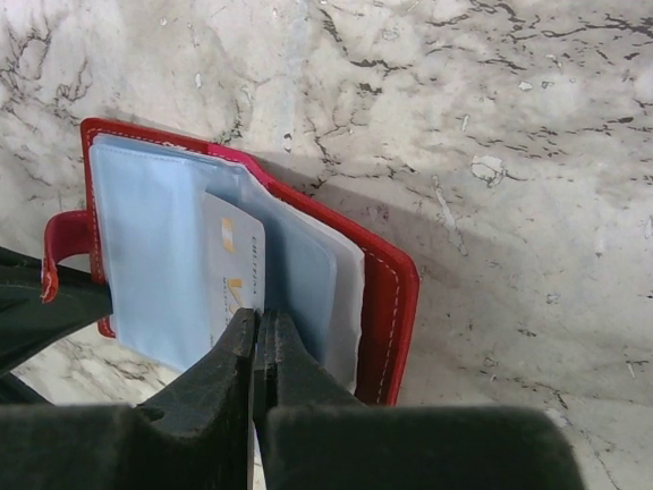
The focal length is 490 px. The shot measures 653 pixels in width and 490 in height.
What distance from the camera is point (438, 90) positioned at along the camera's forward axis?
13.1 cm

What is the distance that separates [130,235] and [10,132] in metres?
0.103

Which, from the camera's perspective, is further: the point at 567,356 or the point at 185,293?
the point at 185,293

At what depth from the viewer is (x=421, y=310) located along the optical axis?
0.152 meters

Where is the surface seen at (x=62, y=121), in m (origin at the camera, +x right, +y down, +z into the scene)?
(-0.116, -0.054, 0.208)

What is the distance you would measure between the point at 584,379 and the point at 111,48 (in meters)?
0.192

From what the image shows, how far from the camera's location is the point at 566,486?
0.032 m

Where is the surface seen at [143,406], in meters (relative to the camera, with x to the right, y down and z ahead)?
(-0.029, 0.026, 0.075)

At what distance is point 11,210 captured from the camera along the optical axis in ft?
0.824

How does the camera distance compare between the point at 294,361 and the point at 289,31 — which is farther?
the point at 289,31

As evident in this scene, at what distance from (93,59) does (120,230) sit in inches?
2.68

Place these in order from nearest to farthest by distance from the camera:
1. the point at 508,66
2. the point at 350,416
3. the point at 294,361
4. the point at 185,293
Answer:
1. the point at 350,416
2. the point at 294,361
3. the point at 508,66
4. the point at 185,293

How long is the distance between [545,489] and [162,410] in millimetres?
57

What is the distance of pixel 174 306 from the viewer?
193 millimetres

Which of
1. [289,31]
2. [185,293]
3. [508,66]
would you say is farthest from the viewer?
[185,293]

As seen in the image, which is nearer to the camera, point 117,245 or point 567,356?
point 567,356

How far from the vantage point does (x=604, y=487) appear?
14.1 cm

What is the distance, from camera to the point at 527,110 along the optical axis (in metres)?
0.122

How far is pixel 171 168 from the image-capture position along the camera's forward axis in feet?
0.554

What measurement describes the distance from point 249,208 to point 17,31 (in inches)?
5.73

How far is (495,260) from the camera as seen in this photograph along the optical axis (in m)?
0.137

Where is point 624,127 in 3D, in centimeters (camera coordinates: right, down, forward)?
(6.6, -2.6, 11.5)
